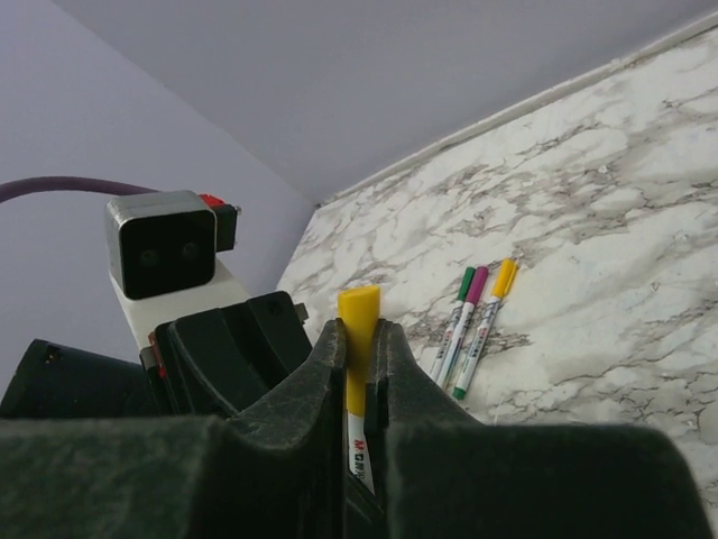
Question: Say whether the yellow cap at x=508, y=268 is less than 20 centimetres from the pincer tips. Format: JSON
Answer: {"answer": false}

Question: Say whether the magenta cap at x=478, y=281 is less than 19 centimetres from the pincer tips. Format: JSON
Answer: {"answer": false}

